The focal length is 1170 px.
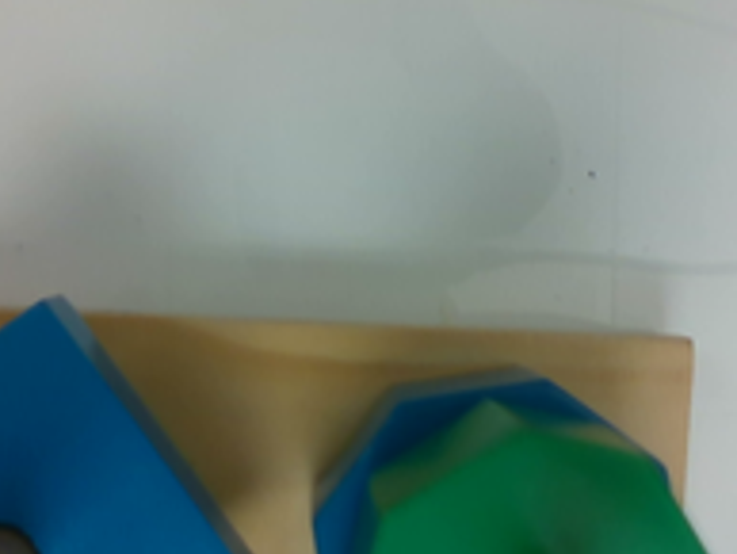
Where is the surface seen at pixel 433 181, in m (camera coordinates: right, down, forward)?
(0.015, -0.022, 0.271)

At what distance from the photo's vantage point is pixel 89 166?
10.52 inches

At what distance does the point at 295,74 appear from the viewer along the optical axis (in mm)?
269

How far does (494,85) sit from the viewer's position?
0.271m

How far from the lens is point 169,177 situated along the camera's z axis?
268mm

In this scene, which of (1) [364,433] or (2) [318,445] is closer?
(1) [364,433]

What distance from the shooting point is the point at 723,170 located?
10.78 inches

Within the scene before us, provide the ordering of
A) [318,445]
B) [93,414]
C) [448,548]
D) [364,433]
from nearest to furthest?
[448,548]
[93,414]
[364,433]
[318,445]

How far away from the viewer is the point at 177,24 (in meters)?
0.267

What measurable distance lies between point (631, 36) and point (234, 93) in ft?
0.302

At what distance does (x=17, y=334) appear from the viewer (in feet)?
0.690

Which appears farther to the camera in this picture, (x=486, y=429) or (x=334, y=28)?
(x=334, y=28)

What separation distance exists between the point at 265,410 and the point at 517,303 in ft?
0.212

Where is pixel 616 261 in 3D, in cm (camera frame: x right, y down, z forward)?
(5.8, -0.4, 27.3)

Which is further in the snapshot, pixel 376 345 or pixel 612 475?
pixel 376 345

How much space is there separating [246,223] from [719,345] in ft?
0.376

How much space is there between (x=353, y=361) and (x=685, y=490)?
0.289ft

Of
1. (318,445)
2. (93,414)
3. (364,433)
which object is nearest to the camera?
(93,414)

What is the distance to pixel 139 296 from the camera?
268 millimetres

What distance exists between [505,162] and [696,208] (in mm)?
46

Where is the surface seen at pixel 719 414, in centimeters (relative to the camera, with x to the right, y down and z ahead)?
(8.3, 3.3, 27.5)

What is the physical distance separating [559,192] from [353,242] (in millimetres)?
49

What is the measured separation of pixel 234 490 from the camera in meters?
0.252
